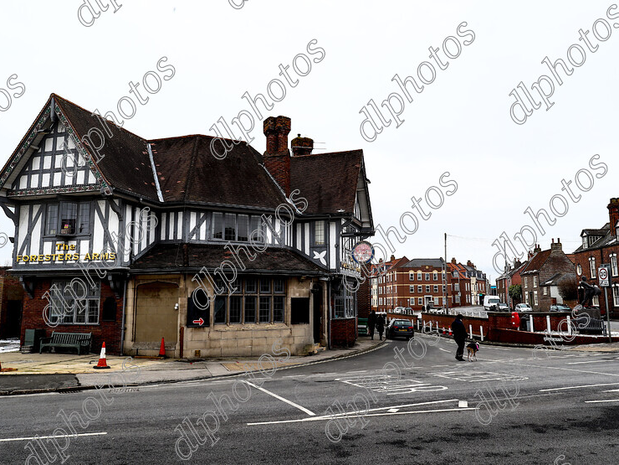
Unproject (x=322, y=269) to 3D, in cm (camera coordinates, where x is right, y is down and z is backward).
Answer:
(65, 183, -2277)

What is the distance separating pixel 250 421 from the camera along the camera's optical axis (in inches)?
317

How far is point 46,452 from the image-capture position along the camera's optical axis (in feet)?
21.5

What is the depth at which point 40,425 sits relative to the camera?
26.5 ft

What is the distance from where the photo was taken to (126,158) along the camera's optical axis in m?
22.0

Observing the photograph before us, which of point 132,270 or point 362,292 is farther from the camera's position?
point 362,292

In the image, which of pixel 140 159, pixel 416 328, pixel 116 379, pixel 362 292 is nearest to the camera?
pixel 116 379

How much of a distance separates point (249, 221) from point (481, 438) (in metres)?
16.7

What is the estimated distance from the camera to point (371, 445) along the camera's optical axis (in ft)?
21.7

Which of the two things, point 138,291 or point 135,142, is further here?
point 135,142

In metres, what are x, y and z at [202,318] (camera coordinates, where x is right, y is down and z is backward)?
(-4.40, 3.53, -18.94)

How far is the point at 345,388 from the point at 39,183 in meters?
16.2

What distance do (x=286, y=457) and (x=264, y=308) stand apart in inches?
578

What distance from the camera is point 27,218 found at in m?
20.4

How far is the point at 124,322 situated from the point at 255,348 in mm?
5596

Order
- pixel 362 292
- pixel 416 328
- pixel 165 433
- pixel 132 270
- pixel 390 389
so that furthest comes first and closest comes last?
pixel 416 328, pixel 362 292, pixel 132 270, pixel 390 389, pixel 165 433

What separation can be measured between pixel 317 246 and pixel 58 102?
1344cm

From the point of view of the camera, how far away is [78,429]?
7.66 m

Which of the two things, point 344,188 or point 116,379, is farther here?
point 344,188

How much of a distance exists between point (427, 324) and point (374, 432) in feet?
130

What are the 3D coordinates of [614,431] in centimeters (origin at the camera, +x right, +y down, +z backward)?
(484, 316, -715)

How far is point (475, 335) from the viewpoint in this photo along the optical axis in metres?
31.4

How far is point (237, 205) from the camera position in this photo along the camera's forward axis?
21.4 meters
